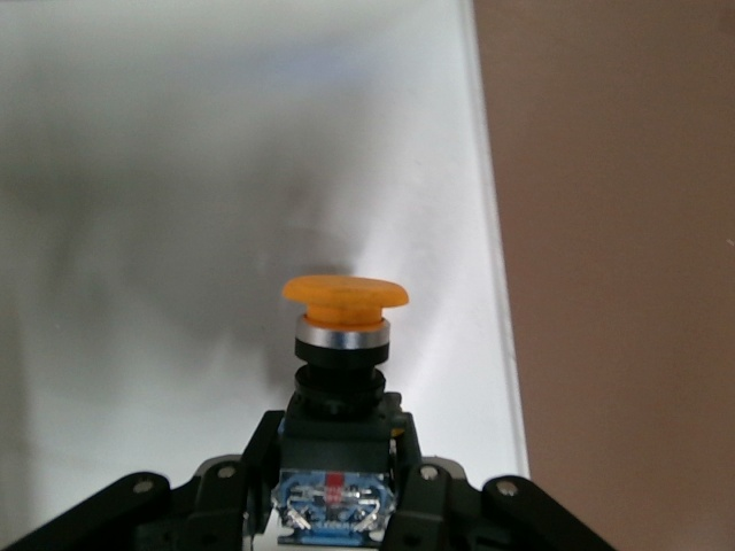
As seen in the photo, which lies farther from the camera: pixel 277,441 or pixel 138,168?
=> pixel 138,168
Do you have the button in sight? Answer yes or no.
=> yes
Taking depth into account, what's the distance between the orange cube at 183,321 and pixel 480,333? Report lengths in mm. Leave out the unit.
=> no orange cube in this image
